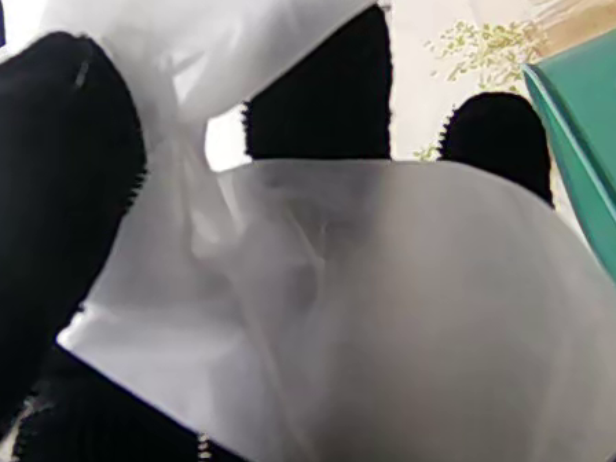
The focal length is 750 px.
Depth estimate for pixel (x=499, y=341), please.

0.107 m.

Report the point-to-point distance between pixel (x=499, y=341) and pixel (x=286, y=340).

0.029 m.

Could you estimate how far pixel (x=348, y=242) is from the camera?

0.107 m.

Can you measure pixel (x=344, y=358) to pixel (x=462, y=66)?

0.764 m.

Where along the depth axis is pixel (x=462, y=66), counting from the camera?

0.824 m.

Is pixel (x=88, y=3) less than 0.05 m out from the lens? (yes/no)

No.

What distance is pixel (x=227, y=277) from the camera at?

0.105 m.

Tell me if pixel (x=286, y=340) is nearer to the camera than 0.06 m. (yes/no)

No.

